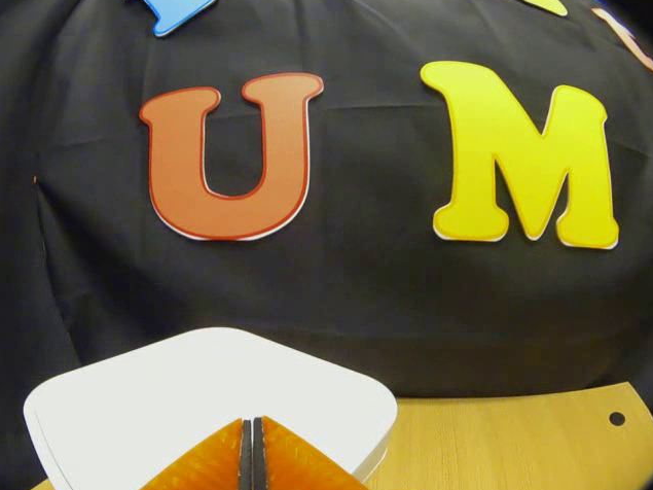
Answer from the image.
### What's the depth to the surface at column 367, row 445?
14.3 centimeters

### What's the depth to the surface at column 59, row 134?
47.6 centimeters

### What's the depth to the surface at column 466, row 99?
41.1 centimeters

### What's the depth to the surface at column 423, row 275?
45.7 centimeters

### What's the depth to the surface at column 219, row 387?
19.1 centimeters

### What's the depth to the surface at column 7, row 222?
42.8 centimeters

